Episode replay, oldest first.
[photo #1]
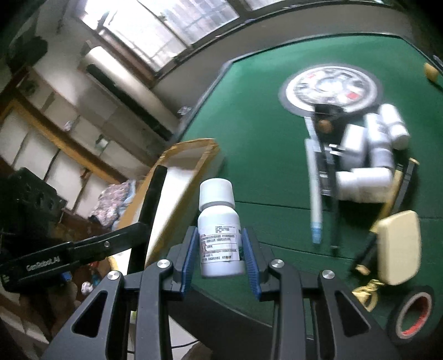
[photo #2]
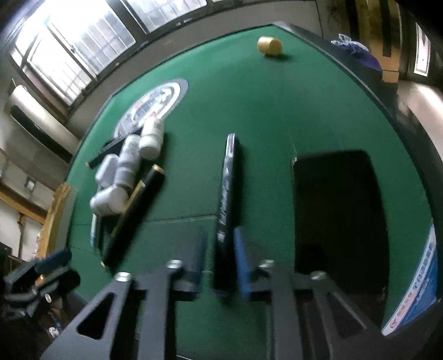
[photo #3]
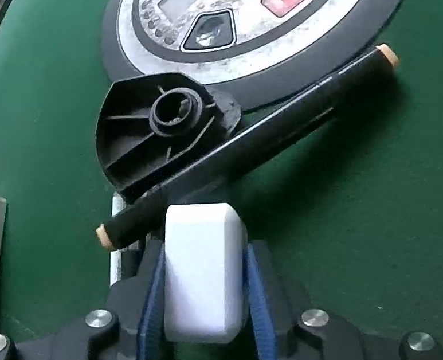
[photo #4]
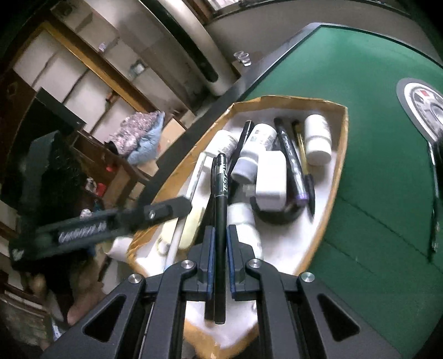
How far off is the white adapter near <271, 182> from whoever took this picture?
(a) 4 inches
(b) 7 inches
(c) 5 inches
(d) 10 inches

c

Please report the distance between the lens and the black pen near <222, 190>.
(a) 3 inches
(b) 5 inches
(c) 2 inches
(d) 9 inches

b

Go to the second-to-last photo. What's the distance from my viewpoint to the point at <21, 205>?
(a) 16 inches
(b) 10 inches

b

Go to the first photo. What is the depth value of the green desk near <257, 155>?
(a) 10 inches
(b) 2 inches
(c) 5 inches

a

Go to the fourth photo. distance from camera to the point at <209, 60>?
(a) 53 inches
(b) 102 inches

a

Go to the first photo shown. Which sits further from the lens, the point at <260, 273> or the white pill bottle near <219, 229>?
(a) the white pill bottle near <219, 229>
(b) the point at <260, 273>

a

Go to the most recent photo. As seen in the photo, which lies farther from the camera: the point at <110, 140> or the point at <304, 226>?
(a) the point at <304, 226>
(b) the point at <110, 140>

b

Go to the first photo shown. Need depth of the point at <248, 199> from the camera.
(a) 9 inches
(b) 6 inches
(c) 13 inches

a

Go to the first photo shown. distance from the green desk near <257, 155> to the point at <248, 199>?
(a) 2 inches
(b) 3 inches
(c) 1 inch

b

